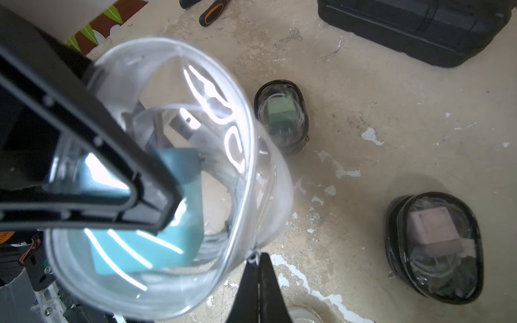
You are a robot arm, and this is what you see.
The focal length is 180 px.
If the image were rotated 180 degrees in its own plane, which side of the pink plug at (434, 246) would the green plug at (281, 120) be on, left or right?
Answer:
right
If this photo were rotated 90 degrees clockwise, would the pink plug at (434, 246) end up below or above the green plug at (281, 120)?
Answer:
below
